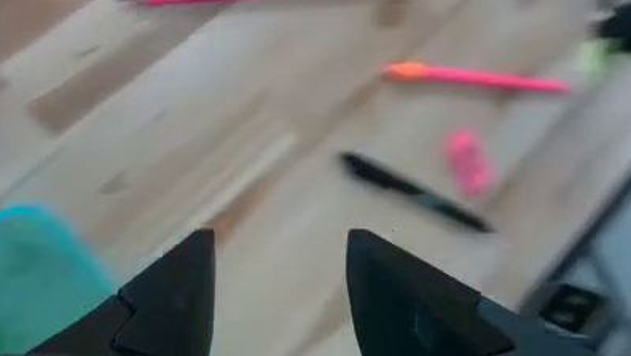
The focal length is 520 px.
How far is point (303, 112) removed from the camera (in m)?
0.32

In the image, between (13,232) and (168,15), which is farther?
(168,15)

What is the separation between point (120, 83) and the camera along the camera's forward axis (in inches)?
10.30

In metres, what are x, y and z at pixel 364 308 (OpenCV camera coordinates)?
(0.008, 0.024, 0.098)

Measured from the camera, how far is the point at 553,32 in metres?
0.43

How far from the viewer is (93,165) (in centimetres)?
25.8

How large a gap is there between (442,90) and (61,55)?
254 mm

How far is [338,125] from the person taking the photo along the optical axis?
1.101 ft

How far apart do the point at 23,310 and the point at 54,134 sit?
91 mm

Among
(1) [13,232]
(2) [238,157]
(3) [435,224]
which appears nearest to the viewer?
(1) [13,232]

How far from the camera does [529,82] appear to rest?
0.42 m

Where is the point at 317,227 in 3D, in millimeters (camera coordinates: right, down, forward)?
(0, 31, 333)

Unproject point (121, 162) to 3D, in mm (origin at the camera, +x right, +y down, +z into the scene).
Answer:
(-104, -9, 265)

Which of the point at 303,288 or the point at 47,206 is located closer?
the point at 47,206

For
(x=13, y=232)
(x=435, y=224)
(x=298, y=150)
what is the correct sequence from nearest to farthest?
(x=13, y=232)
(x=298, y=150)
(x=435, y=224)

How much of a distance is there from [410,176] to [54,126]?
0.764 ft

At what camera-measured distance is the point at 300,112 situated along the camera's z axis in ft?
1.05

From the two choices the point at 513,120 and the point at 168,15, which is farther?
the point at 513,120

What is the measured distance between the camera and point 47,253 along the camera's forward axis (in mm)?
249

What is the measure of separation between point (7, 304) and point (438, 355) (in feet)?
0.80

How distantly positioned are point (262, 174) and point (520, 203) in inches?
8.86

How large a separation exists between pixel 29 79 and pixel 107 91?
0.127 ft

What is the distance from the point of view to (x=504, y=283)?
426 mm
